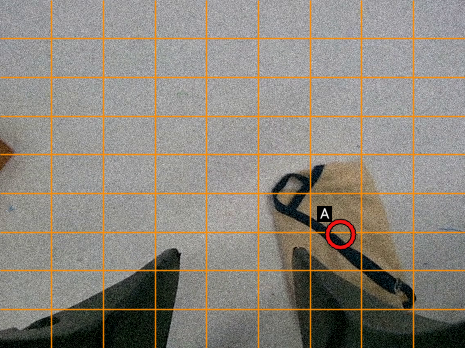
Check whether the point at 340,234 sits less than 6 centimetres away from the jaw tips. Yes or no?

no

